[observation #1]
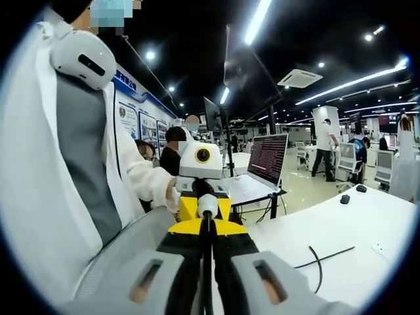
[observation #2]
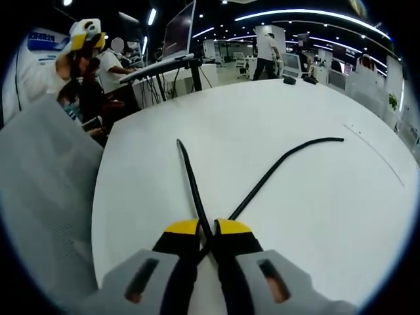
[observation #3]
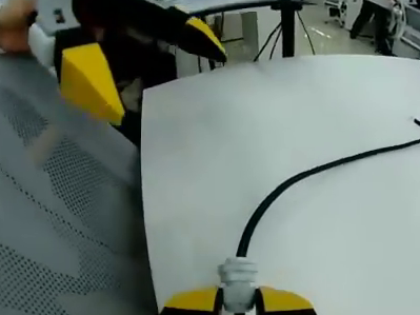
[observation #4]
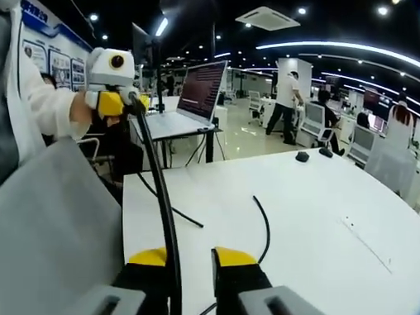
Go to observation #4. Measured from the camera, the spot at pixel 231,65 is 206.3 in away.
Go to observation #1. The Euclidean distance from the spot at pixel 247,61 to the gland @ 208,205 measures 21.6 in.
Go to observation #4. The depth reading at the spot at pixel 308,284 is 9.2 in.
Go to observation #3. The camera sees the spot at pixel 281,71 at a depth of 15.6 in.
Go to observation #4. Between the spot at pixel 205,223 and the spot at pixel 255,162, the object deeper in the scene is the spot at pixel 255,162.
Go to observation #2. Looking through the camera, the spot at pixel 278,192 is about 5.6 in away.
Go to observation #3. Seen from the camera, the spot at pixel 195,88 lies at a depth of 15.4 in.
